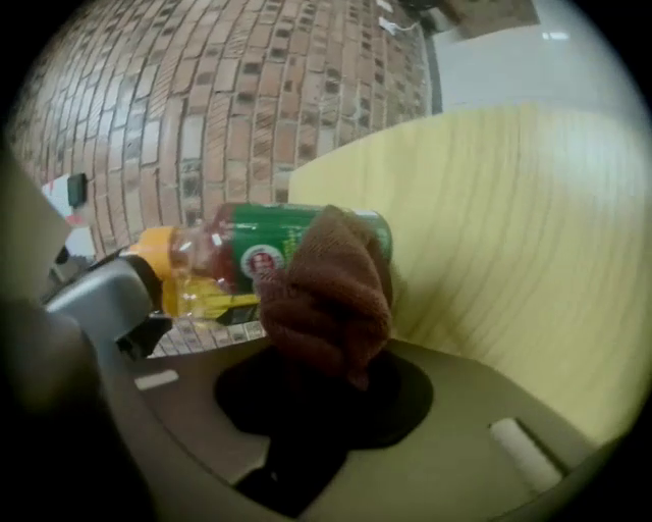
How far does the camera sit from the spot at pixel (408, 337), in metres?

It's roughly 0.092 metres from the lens.

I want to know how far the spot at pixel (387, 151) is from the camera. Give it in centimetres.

Estimated at 9.6 centimetres.

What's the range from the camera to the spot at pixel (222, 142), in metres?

It's roughly 0.291 metres from the lens.

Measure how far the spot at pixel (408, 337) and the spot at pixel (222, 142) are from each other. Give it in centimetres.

50.7 centimetres or so.

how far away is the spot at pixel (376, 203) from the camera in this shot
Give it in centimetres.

Depth: 11.5 centimetres.

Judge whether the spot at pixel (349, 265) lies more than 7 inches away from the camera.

No.

